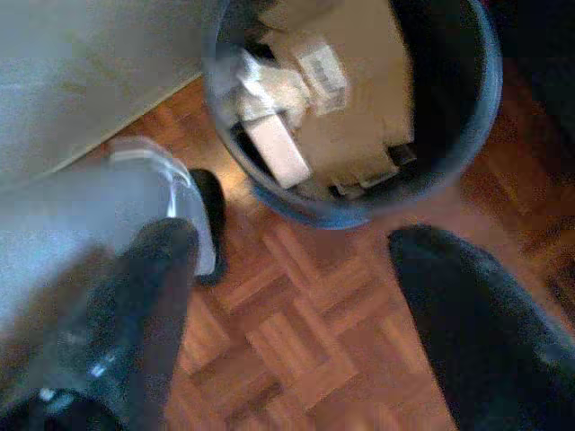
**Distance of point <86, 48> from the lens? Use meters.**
~0.414 m

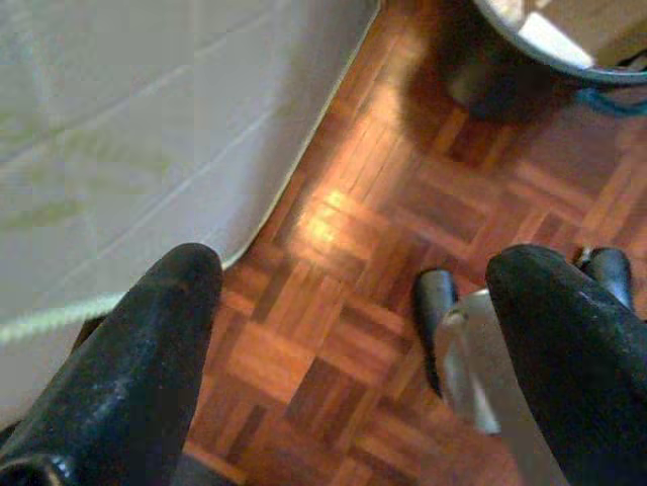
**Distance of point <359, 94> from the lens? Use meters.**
~0.629 m

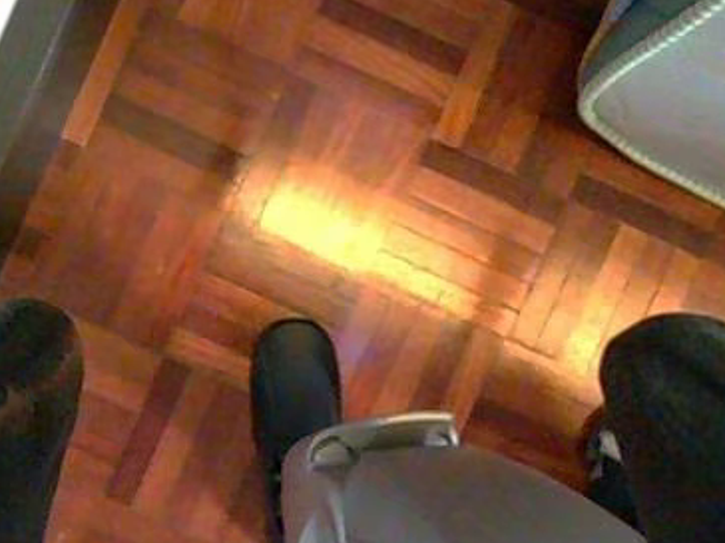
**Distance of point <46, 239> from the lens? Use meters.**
~0.617 m

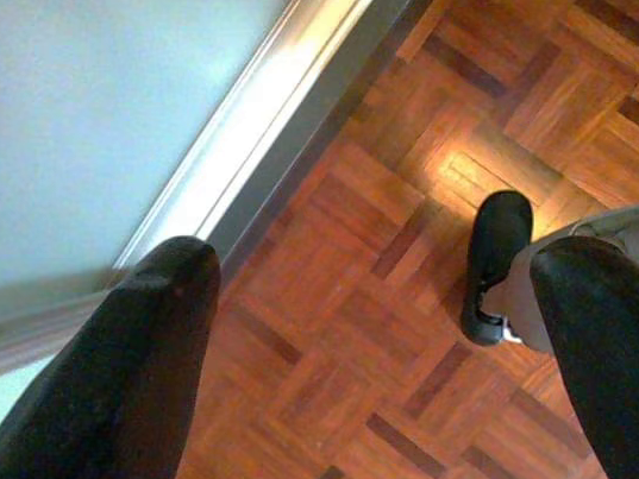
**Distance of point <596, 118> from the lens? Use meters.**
~0.576 m

